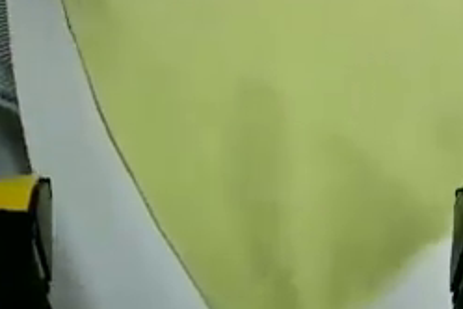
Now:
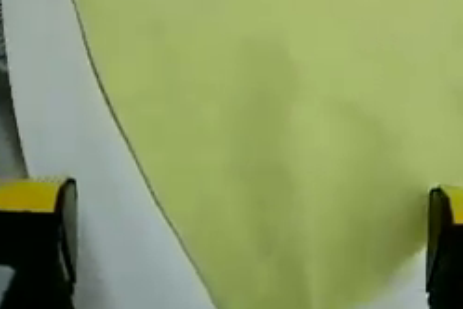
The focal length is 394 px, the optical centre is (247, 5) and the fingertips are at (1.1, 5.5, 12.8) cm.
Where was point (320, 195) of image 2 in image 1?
[311, 219]
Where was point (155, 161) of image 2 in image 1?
[156, 189]
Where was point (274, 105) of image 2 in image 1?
[265, 137]
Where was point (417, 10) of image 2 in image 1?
[396, 45]
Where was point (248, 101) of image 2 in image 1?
[240, 134]
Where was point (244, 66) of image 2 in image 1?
[236, 101]
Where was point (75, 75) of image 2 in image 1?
[79, 108]
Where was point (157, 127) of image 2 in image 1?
[156, 158]
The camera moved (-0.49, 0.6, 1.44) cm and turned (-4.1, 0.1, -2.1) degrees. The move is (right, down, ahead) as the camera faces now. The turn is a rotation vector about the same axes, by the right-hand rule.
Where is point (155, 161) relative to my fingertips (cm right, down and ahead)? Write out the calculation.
In image 1: (156, 189)
Lens distortion: too large to triangulate
Depth by eye: about 13.5 cm
Right of the camera: about -3.4 cm
Down from the camera: about 5.7 cm
From the fingertips = (right, down, depth) - fingertips = (-3.4, 5.7, 13.5) - (1.1, 5.5, 12.8) = (-4.5, 0.2, 0.7) cm
If I closed now, would that point be between the fingertips? maybe
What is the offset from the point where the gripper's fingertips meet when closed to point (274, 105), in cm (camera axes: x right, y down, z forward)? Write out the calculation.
In image 1: (265, 137)
Lens distortion: small
With the camera's turn undone = (265, 137) rotated by (4.1, -0.1, 2.1) degrees = (260, 107)
Parallax in x = 260 - 274 = -14 px
Pixels from centre = 260 - 247 = 13 px
Depth = (focal length * move right - pixels from centre * move ahead) / parallax = (394 * (-0.49) - 13 * 1.44) / (-14) = (-193.06 - 18.72) / (-14) = -211.78 / (-14) = 15.1 cm
Right of the camera = (x - centre x) * depth / focal length = (274 - 247) * 15.1 / 394 = 1.0 cm
Down from the camera = (y - centre y) * depth / focal length = (105 - 5) * 15.1 / 394 = 3.8 cm
From the fingertips = (right, down, depth) - fingertips = (1.0, 3.8, 15.1) - (1.1, 5.5, 12.8) = (-0.1, -1.7, 2.3) cm
If I closed now, would that point be between the fingertips? no
